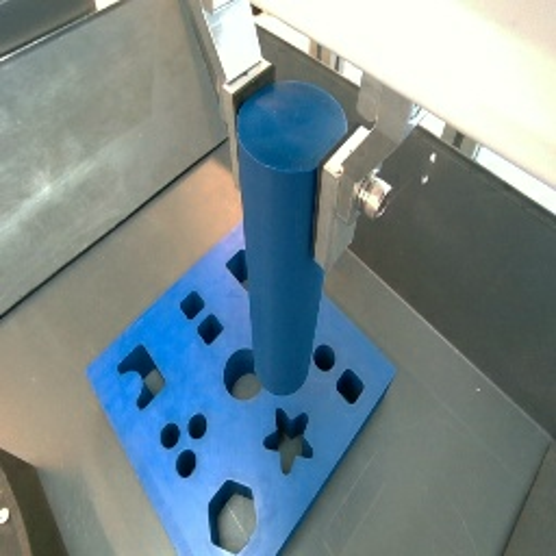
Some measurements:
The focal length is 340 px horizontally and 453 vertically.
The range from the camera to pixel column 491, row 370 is 37 cm.
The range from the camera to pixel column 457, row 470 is 34 cm.
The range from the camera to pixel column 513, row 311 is 33 cm.
